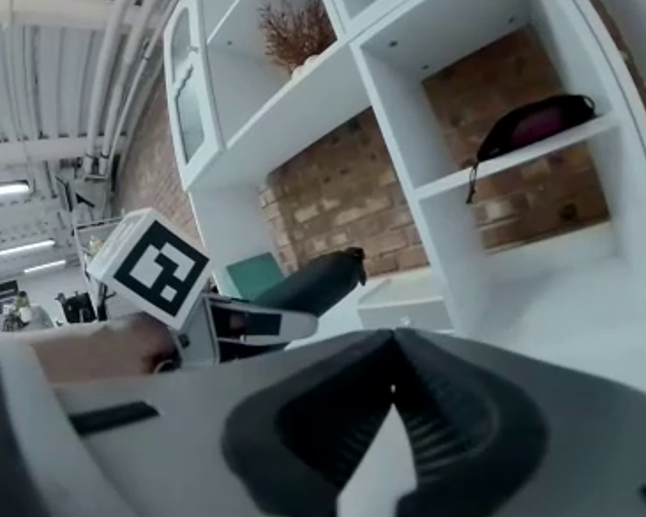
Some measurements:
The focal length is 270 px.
Verify: pixel (510, 25) has smaller depth from the camera than pixel (263, 7). (yes/no) Yes.
What distance is pixel (228, 330) from the camera at? Roughly is fine. About 233 mm.
Determine the distance from pixel (228, 330) to pixel (177, 39). Roughly is fine. Approximately 1001 mm.
Can you tell me which is farther away, pixel (480, 94) or pixel (177, 39)? Pixel (177, 39) is further.
